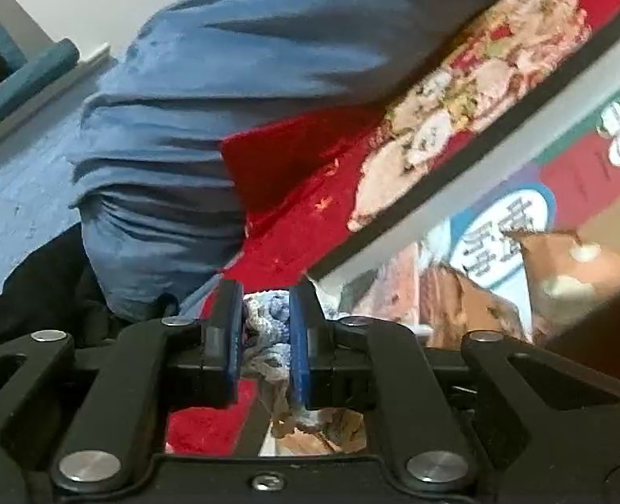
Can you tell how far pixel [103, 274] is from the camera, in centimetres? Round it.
86 cm.
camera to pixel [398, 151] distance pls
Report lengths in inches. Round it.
24 in.
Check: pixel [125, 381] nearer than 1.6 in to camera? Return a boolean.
False
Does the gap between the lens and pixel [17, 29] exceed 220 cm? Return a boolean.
False
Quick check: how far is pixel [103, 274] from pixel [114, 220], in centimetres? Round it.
9 cm.
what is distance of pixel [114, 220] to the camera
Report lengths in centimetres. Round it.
82 cm.
